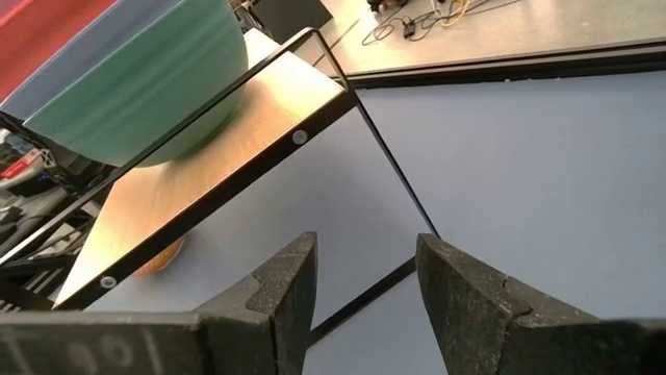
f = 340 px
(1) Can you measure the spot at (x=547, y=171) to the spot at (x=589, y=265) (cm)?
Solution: 8.8
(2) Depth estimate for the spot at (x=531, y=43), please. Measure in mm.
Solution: 1885
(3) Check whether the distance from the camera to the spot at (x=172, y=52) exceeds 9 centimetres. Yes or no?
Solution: Yes.
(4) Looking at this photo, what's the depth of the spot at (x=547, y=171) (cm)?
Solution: 26.6
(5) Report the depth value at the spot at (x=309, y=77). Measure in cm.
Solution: 22.4
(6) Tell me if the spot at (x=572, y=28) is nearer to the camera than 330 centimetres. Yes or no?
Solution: Yes.
